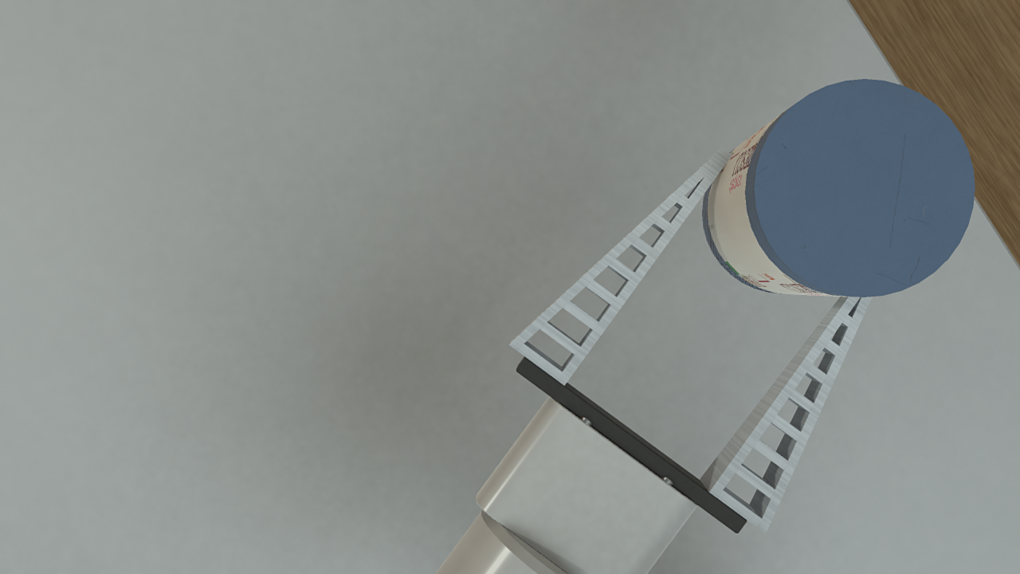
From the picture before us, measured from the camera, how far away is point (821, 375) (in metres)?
0.379

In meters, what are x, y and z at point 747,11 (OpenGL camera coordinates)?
(0.132, 0.152, -0.618)

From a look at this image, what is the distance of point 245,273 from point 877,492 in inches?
14.34

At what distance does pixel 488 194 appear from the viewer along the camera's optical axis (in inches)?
24.34

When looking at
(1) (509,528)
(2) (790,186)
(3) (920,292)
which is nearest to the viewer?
(2) (790,186)

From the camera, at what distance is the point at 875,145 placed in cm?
30.8

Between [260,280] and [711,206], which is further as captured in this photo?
[260,280]

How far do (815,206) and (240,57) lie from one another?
0.415 metres

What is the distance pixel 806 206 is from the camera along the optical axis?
309 millimetres

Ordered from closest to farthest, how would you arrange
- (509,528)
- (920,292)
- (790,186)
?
(790,186)
(509,528)
(920,292)

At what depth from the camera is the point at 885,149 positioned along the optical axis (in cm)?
30.8

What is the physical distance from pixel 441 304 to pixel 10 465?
0.257 m

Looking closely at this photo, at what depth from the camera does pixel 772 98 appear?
614 millimetres

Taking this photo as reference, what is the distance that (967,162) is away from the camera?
1.008ft

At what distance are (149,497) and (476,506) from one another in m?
0.181

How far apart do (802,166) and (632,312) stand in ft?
0.998

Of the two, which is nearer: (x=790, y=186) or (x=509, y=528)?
(x=790, y=186)

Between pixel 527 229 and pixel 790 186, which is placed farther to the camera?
pixel 527 229

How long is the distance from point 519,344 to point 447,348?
9.38 inches

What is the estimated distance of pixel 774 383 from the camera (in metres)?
0.393

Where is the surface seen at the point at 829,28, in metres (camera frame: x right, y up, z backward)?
(0.176, 0.142, -0.615)

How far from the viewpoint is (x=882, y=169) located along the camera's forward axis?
308 millimetres

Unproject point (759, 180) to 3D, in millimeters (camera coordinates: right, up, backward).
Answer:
(69, 30, -310)
